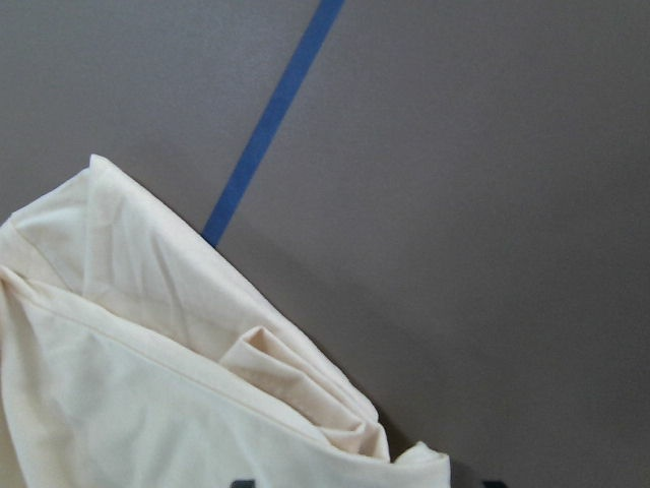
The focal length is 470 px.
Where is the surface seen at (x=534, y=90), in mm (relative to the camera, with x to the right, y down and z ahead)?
(80, -58, 179)

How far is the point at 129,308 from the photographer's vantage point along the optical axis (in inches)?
8.18

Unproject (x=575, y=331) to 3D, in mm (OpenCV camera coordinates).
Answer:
(91, 33, 171)

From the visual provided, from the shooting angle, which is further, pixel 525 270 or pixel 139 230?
pixel 139 230

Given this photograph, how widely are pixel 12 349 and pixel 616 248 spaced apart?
0.884ft

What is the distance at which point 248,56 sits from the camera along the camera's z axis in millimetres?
215

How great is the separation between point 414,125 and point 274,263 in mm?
83

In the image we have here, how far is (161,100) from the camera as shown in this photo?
0.23 meters

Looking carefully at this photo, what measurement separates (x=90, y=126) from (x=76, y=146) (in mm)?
13

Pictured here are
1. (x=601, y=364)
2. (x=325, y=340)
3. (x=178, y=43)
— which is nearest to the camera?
(x=601, y=364)

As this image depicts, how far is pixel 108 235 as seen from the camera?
0.694 feet

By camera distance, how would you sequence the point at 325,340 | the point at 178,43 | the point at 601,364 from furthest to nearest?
the point at 178,43 > the point at 325,340 > the point at 601,364

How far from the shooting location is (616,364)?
166 millimetres

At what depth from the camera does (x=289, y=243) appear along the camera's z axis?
8.06 inches

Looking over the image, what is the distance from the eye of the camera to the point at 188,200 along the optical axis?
0.22 m

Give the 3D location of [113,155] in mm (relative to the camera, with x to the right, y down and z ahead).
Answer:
(-106, -43, 233)

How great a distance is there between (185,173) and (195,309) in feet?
0.21

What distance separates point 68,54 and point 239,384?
0.19 metres

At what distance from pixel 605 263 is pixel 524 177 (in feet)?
0.14

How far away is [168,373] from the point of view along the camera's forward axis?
0.20m

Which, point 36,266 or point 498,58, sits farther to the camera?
point 36,266

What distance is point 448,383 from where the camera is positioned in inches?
7.18
